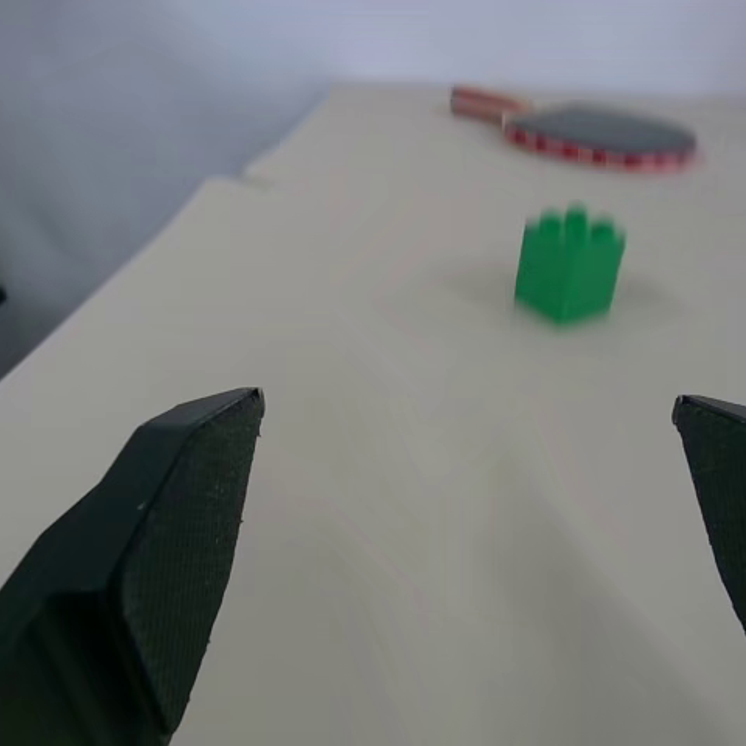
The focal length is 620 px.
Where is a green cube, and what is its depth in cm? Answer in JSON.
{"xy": [572, 255], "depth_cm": 24.0}
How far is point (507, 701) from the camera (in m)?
0.115
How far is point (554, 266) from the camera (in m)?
0.248
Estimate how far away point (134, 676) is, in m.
0.062
